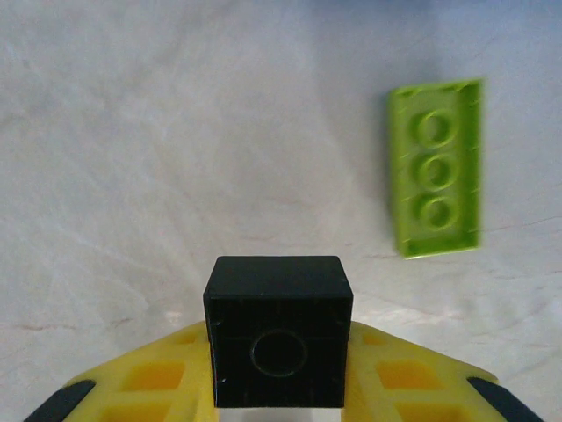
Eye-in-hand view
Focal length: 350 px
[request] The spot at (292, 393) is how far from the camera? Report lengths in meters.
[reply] Looks like 0.084 meters.
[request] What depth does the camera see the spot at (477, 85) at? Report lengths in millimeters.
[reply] Estimated at 122 millimeters.
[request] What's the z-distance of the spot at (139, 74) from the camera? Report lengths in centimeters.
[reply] Maybe 12.6 centimeters.
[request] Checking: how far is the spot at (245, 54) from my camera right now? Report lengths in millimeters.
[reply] Maybe 127 millimeters.
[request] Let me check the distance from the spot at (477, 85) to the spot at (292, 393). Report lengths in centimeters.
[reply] The distance is about 11.8 centimeters.
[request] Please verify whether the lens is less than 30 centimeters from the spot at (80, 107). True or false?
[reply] True.
